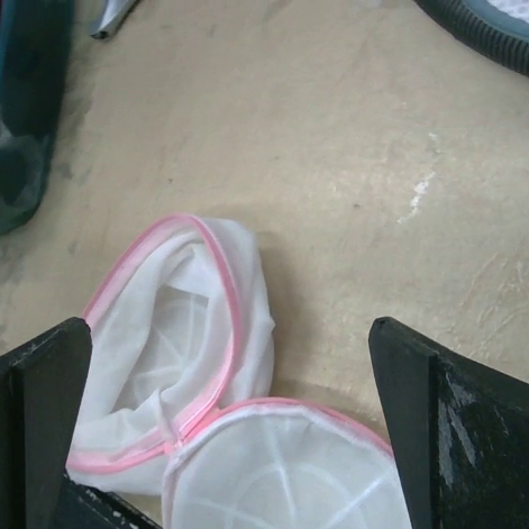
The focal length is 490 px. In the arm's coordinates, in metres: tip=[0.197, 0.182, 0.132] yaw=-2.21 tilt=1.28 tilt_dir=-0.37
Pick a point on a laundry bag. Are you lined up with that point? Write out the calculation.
Laundry bag: at (178, 317)
Where the gripper would land if it went straight down: (404, 361)
Offset right in the picture: about -0.153 m
Offset up in the picture: about 0.041 m
Picture right, in the arm's axes = (cos(yaw), sin(yaw)) = (cos(-2.21), sin(-2.21)) = (-0.597, -0.803)
Picture up, in the arm's axes = (-sin(yaw), cos(yaw)) = (0.803, -0.597)
Move = offset right * picture right + offset up * picture up = -0.153 * (-0.597, -0.803) + 0.041 * (0.803, -0.597) = (0.124, 0.098) m
New position = tip + move = (0.197, 0.182) + (0.124, 0.098) = (0.321, 0.280) m
Length of the move = sqrt(0.124^2 + 0.098^2) = 0.158 m
Lined up (within 0.02 m)? 0.158 >= 0.02, so no
